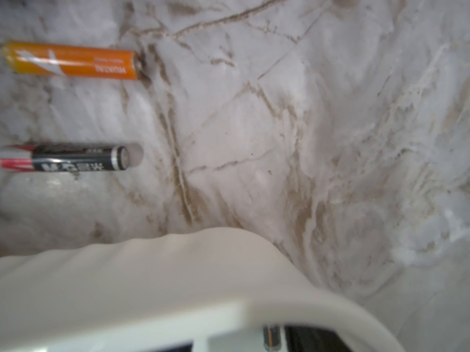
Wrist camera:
Getting the fingertips onto the orange battery @ (31, 57) requires moving 3.0 inches left, 3.6 inches up and 0.8 inches forward.
